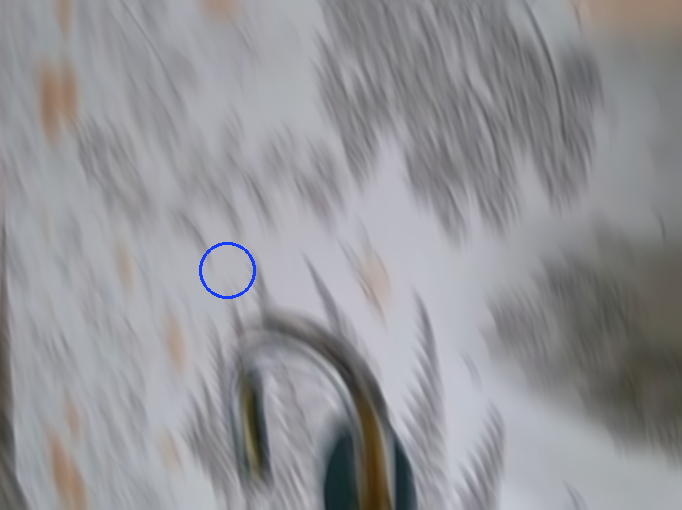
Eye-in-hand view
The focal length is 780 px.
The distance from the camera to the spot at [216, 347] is 241 mm.
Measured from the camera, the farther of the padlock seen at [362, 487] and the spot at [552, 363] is the spot at [552, 363].
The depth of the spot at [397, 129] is 158 mm.
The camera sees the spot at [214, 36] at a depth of 228 mm.
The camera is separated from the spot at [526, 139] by 128 mm.
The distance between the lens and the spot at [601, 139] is 115 mm.
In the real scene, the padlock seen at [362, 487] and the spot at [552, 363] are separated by 45 mm, point to point.
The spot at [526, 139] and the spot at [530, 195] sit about 9 mm from each other.
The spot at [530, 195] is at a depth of 128 mm.
